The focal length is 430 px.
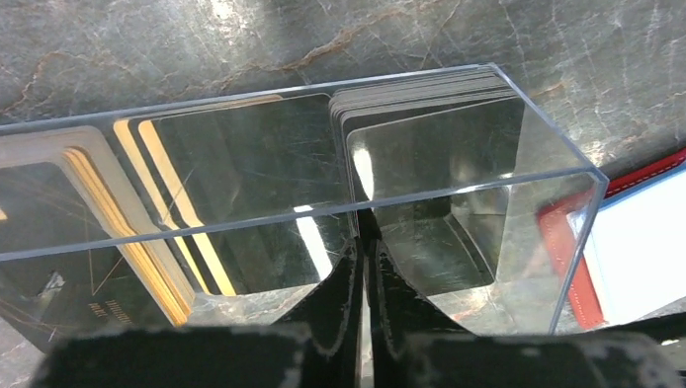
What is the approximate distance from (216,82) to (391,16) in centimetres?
5.8

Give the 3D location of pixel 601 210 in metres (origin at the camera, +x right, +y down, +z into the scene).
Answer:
(0.108, 0.007, 0.170)

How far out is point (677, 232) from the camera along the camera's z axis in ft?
0.596

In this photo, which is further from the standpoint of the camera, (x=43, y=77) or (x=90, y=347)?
(x=43, y=77)

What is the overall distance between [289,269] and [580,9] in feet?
0.483

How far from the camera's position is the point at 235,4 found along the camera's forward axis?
12.3 cm

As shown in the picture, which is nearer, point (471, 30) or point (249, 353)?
point (249, 353)

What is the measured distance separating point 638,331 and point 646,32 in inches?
8.40

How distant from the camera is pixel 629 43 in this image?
0.136 metres

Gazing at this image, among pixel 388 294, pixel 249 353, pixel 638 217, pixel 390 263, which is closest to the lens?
pixel 249 353

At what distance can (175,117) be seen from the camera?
139 mm

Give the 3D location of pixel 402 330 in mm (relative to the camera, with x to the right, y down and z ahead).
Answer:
(11, 24, 75)

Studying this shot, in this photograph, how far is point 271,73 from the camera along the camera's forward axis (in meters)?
0.136

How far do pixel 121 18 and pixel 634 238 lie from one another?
8.35 inches

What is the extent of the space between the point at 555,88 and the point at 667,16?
0.040 meters

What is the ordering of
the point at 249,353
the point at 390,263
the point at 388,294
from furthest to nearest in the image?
the point at 390,263
the point at 388,294
the point at 249,353

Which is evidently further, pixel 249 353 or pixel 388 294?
pixel 388 294

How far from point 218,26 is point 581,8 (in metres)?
0.111

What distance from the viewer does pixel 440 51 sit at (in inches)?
5.31

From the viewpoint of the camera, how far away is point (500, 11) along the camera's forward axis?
0.128 metres

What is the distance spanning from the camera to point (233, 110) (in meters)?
0.140

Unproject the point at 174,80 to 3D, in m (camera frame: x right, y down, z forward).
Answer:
(-0.052, -0.035, 0.136)

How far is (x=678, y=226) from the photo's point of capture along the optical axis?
17.9cm
